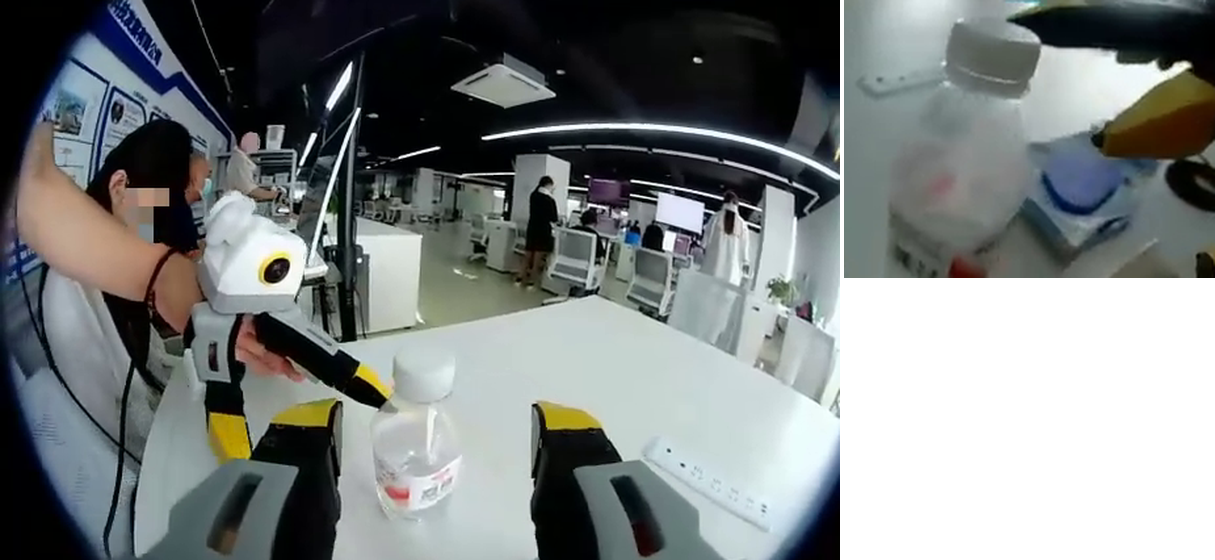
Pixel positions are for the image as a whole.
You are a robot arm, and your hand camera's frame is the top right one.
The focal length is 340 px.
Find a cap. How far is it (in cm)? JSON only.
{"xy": [993, 55], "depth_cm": 10.7}
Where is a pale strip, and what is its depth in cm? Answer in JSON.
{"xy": [900, 82], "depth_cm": 45.9}
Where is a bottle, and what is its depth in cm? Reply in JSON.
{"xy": [943, 189], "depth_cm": 11.9}
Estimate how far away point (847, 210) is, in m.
0.241
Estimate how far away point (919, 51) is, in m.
0.585
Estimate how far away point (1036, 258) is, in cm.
25.4
